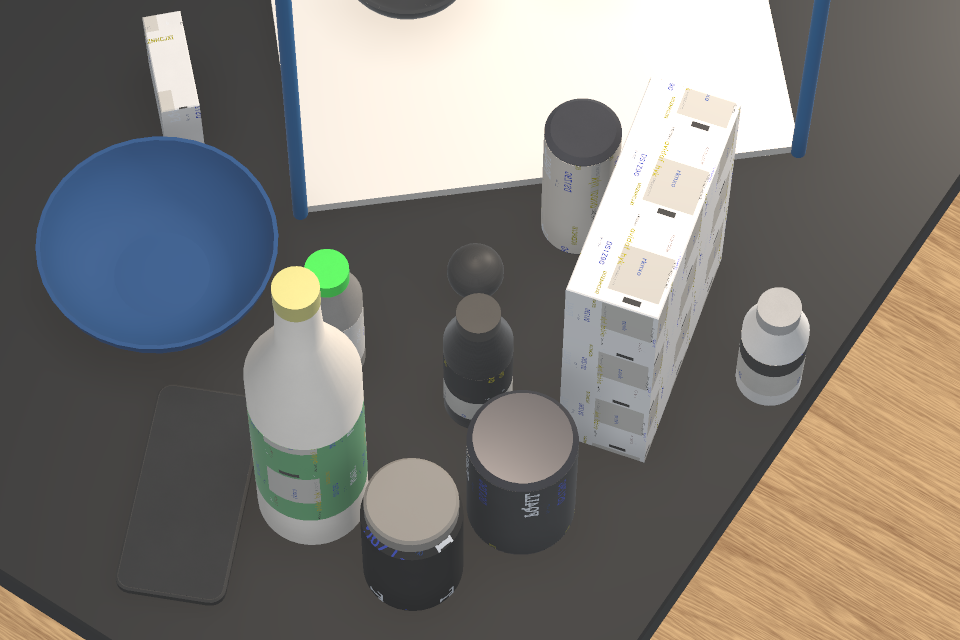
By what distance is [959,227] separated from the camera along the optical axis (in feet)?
11.870

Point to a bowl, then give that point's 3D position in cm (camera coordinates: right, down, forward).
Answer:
(157,244), at (-22.8, -5.3, 261.5)

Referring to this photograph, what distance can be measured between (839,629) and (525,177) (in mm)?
926

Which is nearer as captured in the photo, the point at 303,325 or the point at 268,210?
the point at 303,325

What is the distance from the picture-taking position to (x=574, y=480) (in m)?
2.458

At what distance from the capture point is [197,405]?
2.552m

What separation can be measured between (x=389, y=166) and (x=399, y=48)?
0.099 m

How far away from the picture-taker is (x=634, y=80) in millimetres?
2673

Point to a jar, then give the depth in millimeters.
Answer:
(412,534), 2396 millimeters

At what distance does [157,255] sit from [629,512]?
38.4 cm

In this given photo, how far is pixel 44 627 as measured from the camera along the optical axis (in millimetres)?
3420

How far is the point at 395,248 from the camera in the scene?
2619mm

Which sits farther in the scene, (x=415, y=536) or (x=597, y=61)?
(x=597, y=61)

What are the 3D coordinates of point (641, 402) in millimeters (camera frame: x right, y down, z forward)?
(107, 55, 2463)

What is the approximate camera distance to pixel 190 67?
2.610m

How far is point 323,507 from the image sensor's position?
246.2cm

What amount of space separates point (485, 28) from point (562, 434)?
1.289ft

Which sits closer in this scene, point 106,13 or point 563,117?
point 563,117

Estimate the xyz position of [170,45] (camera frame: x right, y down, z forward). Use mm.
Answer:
(-219, -194, 2618)
